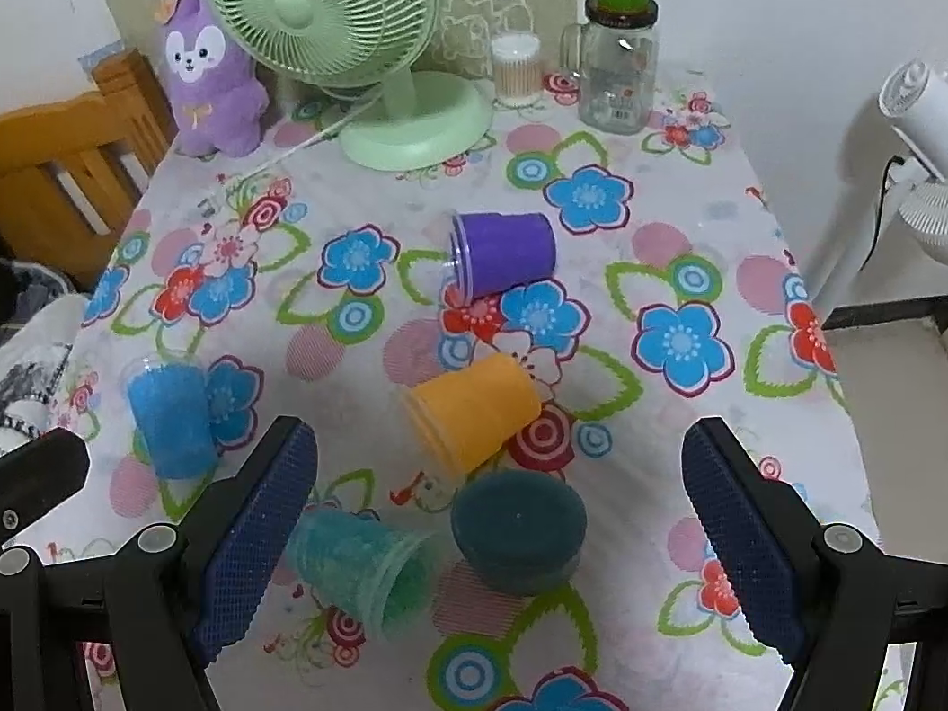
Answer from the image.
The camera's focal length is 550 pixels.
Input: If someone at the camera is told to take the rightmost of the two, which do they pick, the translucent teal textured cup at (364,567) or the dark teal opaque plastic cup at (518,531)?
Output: the dark teal opaque plastic cup
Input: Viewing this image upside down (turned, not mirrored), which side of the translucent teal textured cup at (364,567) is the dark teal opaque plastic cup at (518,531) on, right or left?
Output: left
